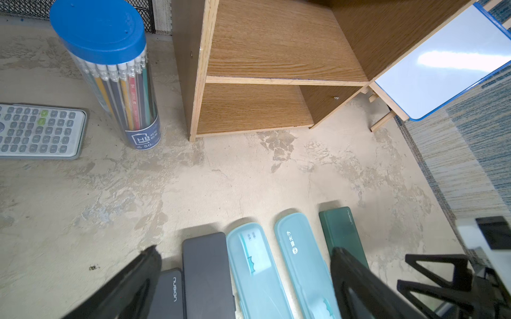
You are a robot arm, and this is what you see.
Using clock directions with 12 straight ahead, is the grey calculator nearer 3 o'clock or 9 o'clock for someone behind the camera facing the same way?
9 o'clock
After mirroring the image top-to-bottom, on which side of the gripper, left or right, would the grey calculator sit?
Left
